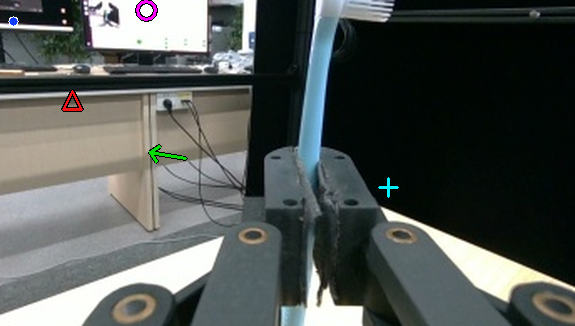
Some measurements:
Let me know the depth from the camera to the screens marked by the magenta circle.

1.64 m

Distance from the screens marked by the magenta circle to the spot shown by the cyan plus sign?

1.33 m

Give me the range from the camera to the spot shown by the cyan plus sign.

1.31 m

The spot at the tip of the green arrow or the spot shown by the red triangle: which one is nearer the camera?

The spot shown by the red triangle

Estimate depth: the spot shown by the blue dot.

1.44 m

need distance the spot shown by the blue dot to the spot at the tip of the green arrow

0.78 m

